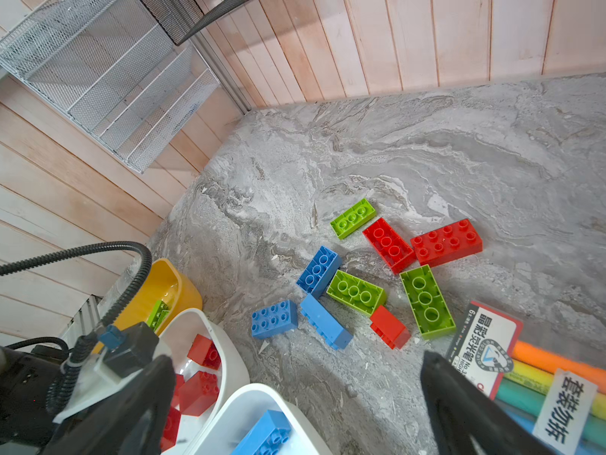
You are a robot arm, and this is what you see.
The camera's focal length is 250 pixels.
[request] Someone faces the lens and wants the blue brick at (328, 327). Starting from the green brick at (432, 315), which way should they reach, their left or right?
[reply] Right
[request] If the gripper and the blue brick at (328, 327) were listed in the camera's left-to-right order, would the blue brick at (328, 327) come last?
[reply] Yes
